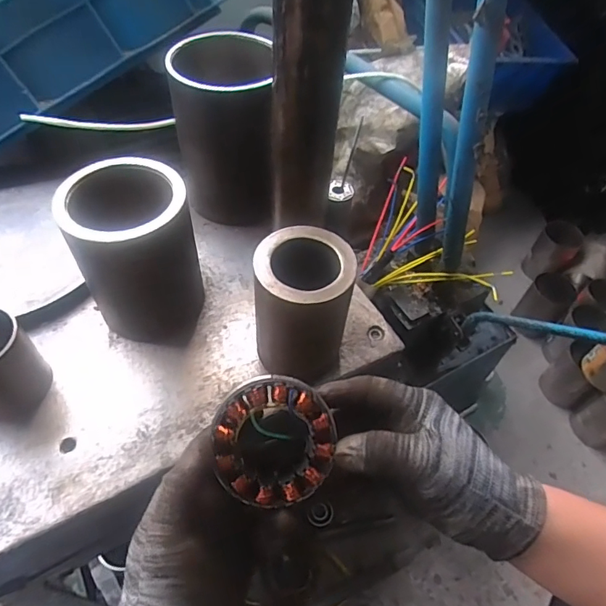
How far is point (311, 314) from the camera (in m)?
0.41
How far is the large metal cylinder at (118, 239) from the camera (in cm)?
46.2
